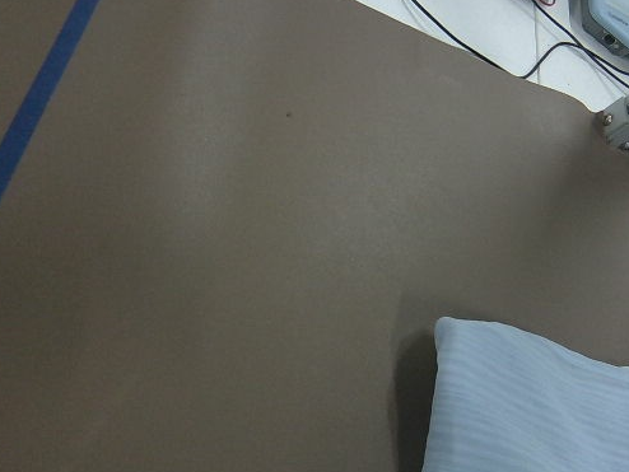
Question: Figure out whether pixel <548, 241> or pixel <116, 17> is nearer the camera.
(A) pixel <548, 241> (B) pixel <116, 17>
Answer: B

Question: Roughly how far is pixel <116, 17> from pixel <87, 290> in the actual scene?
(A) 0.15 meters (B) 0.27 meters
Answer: A

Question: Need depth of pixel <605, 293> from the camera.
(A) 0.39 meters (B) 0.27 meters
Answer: A

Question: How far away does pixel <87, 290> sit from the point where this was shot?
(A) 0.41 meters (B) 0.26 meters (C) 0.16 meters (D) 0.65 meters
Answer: B

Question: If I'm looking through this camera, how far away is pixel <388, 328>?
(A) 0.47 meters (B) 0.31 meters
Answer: B

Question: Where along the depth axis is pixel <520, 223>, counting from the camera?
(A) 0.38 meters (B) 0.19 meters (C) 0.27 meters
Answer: A

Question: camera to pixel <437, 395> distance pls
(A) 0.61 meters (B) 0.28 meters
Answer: B

